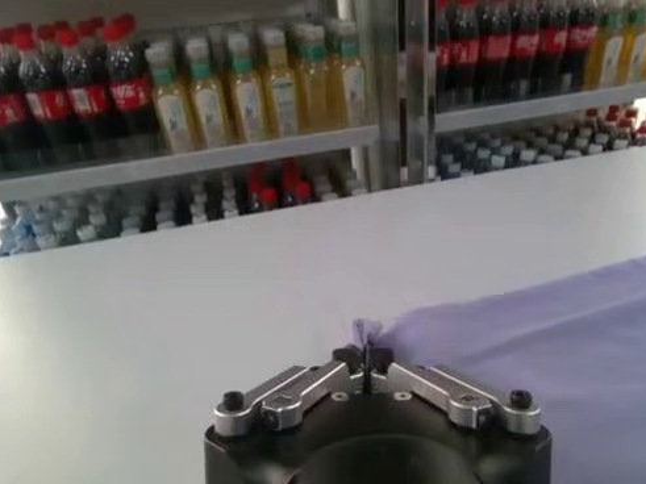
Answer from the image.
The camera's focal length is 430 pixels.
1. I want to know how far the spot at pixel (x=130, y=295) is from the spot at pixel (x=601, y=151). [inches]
Approx. 47.3 inches
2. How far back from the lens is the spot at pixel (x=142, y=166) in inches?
Approx. 33.4 inches
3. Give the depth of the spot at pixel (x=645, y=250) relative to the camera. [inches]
Approx. 11.3 inches
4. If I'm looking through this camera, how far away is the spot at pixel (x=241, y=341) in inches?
Approx. 9.8 inches
